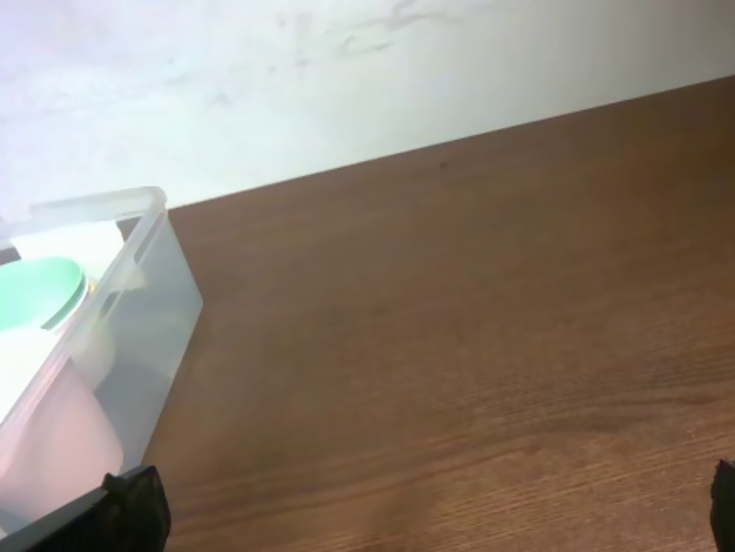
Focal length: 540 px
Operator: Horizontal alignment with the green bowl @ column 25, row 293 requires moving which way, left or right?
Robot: left
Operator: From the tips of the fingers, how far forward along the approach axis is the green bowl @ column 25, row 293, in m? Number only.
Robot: 0.278
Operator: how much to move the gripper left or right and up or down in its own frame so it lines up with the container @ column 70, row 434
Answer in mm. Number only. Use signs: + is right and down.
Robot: -170, 94
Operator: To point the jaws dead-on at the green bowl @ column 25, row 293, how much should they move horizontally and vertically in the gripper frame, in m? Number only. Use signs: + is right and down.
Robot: -0.291, 0.086
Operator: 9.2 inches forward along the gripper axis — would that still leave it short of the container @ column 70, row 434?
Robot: No.
